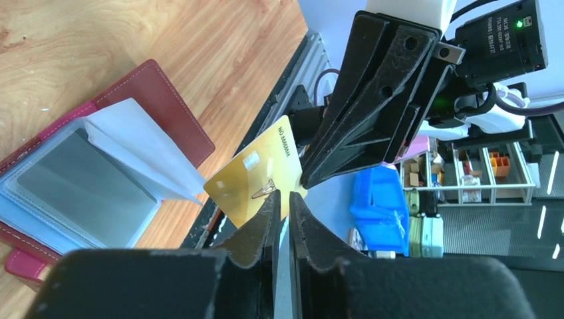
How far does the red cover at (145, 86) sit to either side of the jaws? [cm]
left: 11.5 centimetres

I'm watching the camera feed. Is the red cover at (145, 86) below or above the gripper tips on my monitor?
above

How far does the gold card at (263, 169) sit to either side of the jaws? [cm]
left: 1.1 centimetres

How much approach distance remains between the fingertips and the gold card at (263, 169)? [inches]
0.4 inches

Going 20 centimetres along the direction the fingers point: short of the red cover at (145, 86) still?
nope

